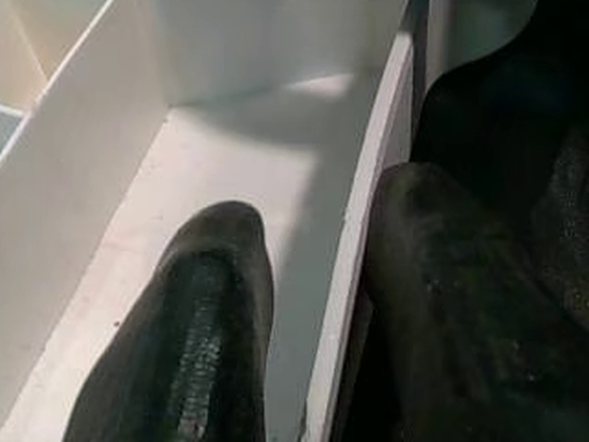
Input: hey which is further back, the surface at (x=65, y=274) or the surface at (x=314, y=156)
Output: the surface at (x=314, y=156)
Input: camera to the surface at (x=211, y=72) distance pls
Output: 16.3 cm
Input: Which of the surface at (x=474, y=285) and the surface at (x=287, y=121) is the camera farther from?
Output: the surface at (x=287, y=121)
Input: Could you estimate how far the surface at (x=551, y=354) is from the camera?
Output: 6.5 cm
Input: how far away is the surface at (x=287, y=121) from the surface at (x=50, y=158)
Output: 5.5 cm
